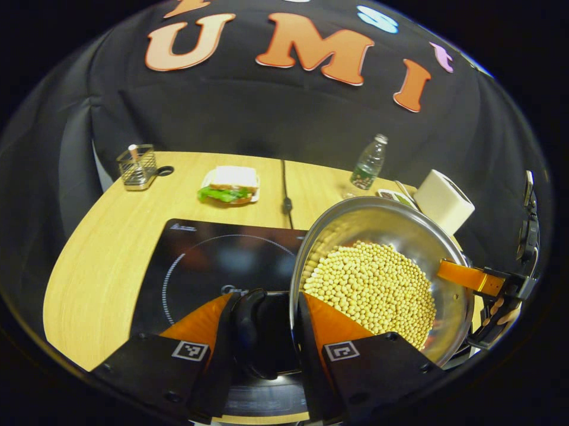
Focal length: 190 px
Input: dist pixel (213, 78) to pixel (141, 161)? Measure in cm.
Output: 32.8
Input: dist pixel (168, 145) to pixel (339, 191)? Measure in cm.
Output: 57.5
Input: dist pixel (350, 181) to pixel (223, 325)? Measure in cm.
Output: 41.8
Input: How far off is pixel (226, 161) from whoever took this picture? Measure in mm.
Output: 503
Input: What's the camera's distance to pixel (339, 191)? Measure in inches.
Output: 19.7
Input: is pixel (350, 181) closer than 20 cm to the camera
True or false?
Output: False.
